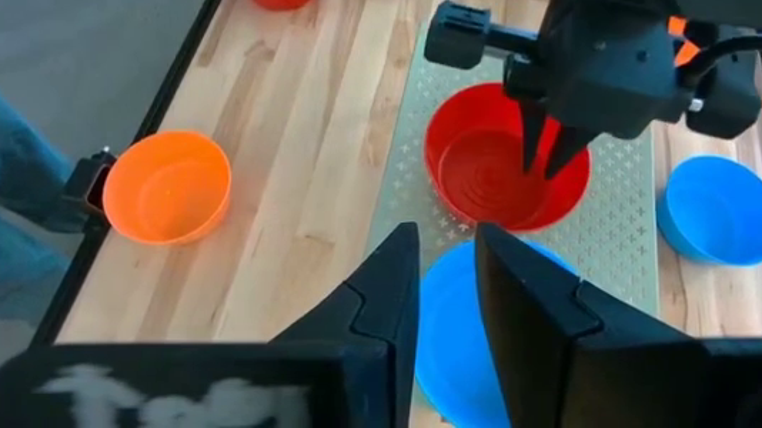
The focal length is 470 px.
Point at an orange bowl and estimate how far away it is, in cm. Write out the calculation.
Location: (169, 177)
Opposite edges: (166, 131), (166, 243)
Apparent span = 243 - 131 = 112 px
Physical span ≈ 11.3 cm
Depth = focal length × physical span / apparent span = 470 × 11.3 / 112 = 47.4 cm
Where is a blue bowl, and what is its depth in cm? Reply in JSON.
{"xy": [721, 223], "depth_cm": 50.8}
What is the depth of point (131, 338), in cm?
42.9
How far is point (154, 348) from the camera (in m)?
0.035
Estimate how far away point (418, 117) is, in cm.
54.8
